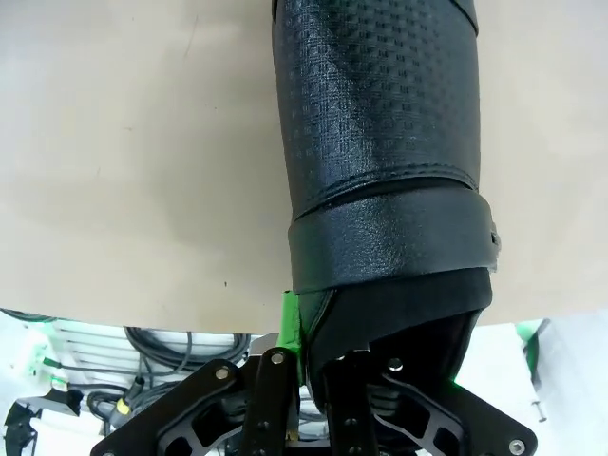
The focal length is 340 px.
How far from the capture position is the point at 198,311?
0.232 metres

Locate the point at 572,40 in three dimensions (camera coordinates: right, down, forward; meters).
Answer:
(0.151, -0.112, 0.127)

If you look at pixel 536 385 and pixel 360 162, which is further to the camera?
pixel 536 385

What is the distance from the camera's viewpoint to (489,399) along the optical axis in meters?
0.385

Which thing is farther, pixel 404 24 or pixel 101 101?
pixel 101 101

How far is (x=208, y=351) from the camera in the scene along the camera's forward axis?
1.581 ft

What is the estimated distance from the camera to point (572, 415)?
123.5cm

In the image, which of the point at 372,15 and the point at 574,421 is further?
the point at 574,421

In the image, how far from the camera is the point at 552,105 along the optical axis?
5.99 inches

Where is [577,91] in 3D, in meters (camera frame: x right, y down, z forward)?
(0.162, -0.087, 0.145)

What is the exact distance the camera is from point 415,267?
8.1cm

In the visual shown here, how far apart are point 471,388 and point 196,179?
44.9 centimetres

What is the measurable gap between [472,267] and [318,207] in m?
0.045

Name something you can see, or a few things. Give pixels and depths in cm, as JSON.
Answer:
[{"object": "textured shoe", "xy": [379, 124], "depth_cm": 8.7}]

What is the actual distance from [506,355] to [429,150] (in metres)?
0.481

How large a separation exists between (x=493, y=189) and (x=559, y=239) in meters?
0.087

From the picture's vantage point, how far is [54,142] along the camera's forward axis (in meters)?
0.153

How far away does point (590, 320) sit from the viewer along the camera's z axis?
1.206 m
